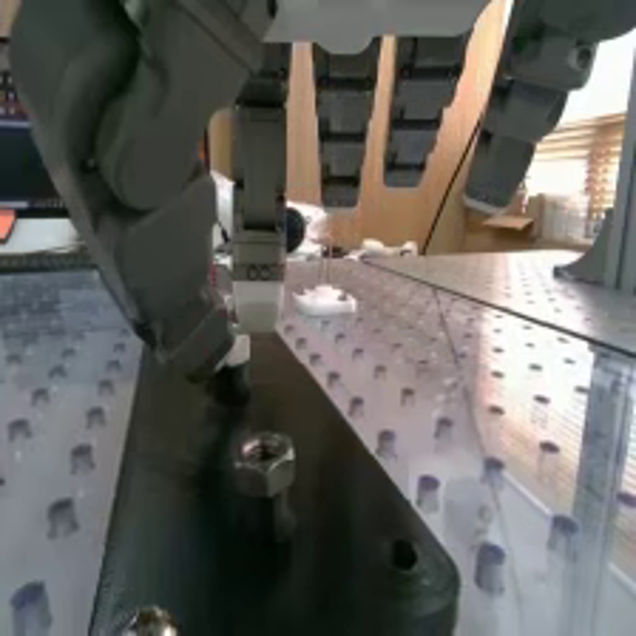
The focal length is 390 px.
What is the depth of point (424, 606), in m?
0.07
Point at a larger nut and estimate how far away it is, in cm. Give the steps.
Position in the image: (268, 469)
Opposite edges: (234, 464), (293, 464)
Size in the image = 293 − 234 = 59 px
Physical size ≈ 1.3 cm
Depth = focal length × physical size / size in the image = 390 × 1.3 / 59 = 8.6 cm
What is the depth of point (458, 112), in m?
3.11
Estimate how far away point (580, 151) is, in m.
2.67
